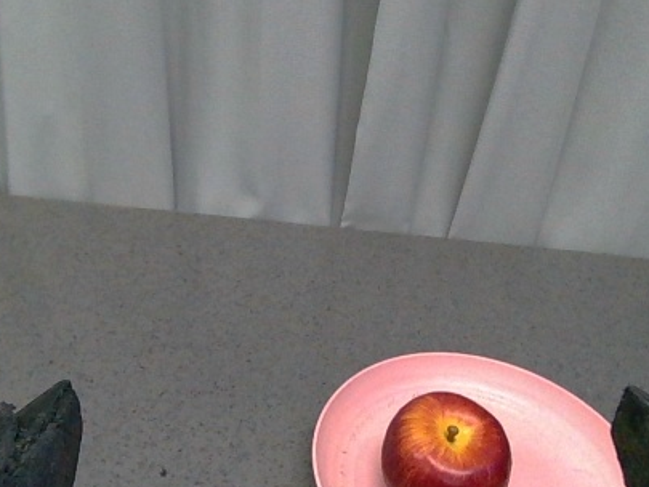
(1) Who's farther from the camera here, point (7, 346) or point (289, 140)?
Solution: Point (289, 140) is the more distant one.
(2) How far apart, point to point, are point (342, 396) and point (106, 308), in m?
Solution: About 0.250 m apart.
(3) the depth at point (172, 50), in m?
Solution: Point (172, 50) sits about 0.684 m away.
(4) Which of point (342, 396) or point (106, 308) is the shorter distance from the camera?
Solution: It's point (342, 396).
(5) Am I right that point (189, 15) is closer to the camera than point (550, 463), or not? True or false?
Solution: false
